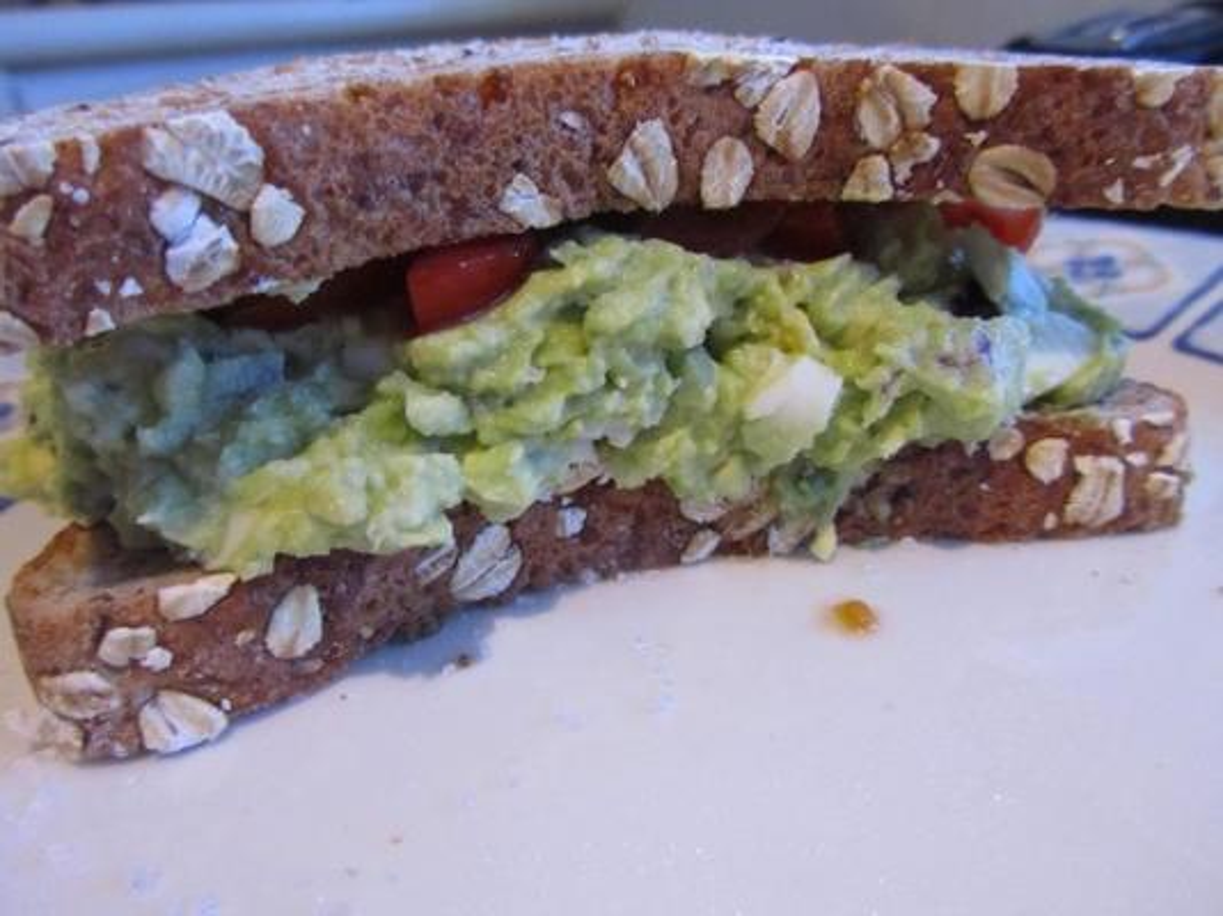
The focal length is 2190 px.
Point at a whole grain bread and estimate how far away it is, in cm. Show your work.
Pixel: (358, 603)
Endpoints: (28, 667), (1182, 447)
Size in the image = √((1182 − 28)² + (667 − 447)²) = 1175 px
Real size ≈ 11.3 cm
Depth = focal length × real size ÷ size in the image = 2190 × 11.3 ÷ 1175 = 21.1 cm
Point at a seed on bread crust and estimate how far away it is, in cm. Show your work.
Pixel: (207, 156)
Endpoints: (145, 133), (262, 177)
Size in the image = √((262 − 145)² + (177 − 133)²) = 125 px
Real size ≈ 1.1 cm
Depth = focal length × real size ÷ size in the image = 2190 × 1.1 ÷ 125 = 19.3 cm
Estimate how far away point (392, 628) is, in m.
0.21
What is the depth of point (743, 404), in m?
0.21
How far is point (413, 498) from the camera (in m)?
0.20
